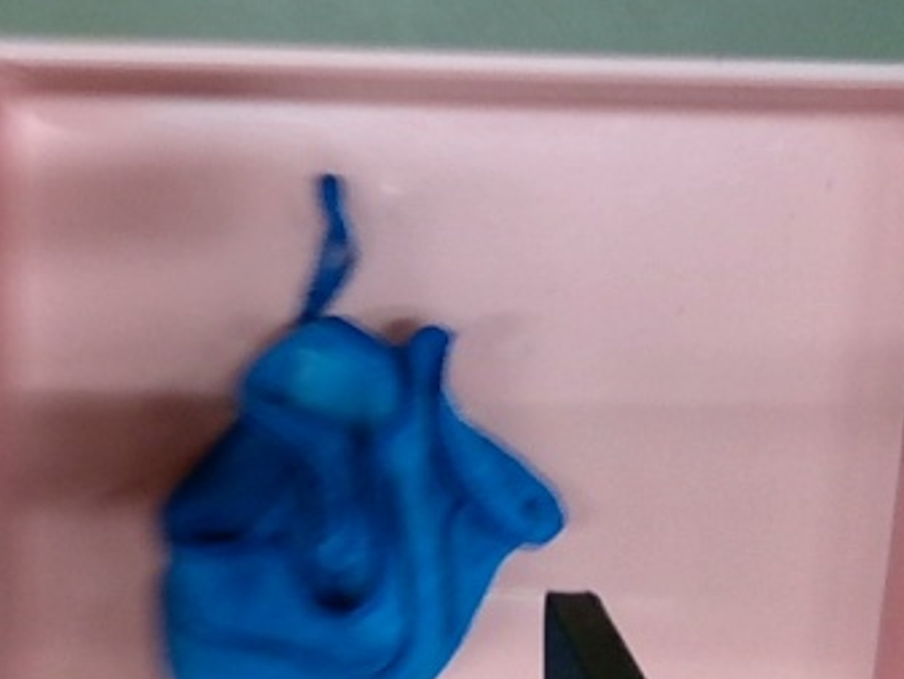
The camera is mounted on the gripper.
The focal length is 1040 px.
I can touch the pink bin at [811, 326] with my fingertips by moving 17.9 cm right, 0.9 cm up and 17.8 cm forward.
